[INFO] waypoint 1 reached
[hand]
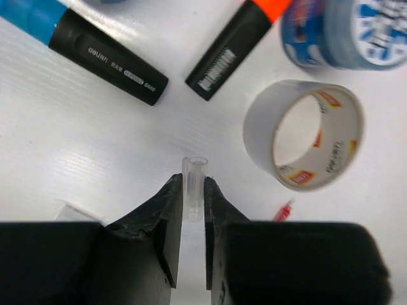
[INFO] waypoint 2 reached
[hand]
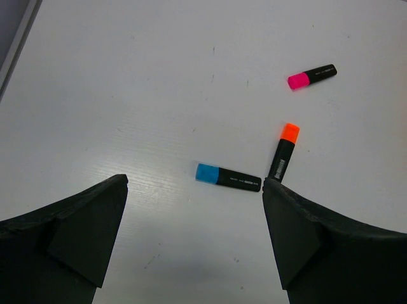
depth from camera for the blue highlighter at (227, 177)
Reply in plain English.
Depth: 38.5 cm.
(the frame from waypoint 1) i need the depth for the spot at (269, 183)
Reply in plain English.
Around 24.4 cm.
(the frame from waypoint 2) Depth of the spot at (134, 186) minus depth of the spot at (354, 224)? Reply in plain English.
29.0 cm.
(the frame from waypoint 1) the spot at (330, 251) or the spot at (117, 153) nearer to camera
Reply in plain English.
Pretty sure it's the spot at (330, 251).
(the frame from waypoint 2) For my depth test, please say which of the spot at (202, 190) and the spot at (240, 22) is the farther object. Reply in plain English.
That's the spot at (240, 22).
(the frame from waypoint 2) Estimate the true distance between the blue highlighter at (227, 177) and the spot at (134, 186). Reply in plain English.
About 14.1 cm.
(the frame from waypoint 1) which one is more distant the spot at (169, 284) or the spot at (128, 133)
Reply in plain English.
The spot at (128, 133) is the more distant one.
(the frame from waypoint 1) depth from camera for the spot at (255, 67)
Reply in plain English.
Estimated at 20.0 cm.
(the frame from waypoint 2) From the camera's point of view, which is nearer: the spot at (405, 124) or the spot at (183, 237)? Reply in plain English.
The spot at (183, 237), it seems.
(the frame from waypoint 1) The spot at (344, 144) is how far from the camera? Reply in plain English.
It's roughly 21.0 cm from the lens.
